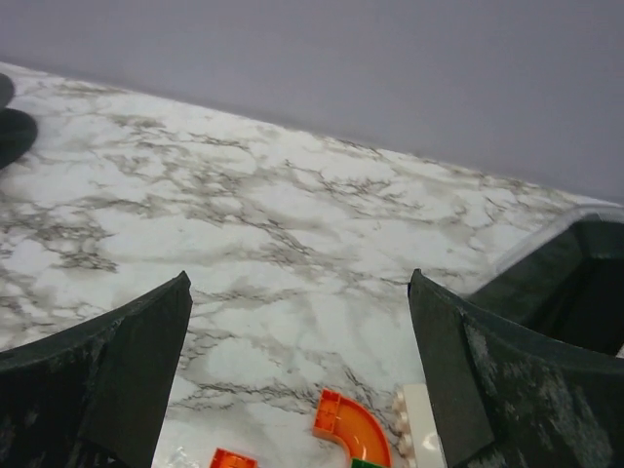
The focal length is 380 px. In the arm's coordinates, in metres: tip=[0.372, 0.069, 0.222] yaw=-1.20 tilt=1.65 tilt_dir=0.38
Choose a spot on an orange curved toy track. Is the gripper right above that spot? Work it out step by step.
Orange curved toy track: at (343, 421)
Spot straight below the gripper: (296, 447)
Offset right in the image ≈ 0.037 m
Offset up in the image ≈ 0.016 m
Image right, in the arm's axes = (cos(yaw), sin(yaw)) = (cos(-1.20), sin(-1.20)) = (0.362, -0.932)
Image up, in the arm's axes = (-sin(yaw), cos(yaw)) = (0.932, 0.362)
Move = offset right × image right + offset up × image up = 0.037 × (0.362, -0.932) + 0.016 × (0.932, 0.362) = (0.028, -0.029) m
Target = tip + move = (0.372, 0.069) + (0.028, -0.029) = (0.400, 0.040) m
Length of the move = √(0.028² + (-0.029)²) = 0.040 m
Lined up (within 0.02 m)? 0.040 ≥ 0.02, so no
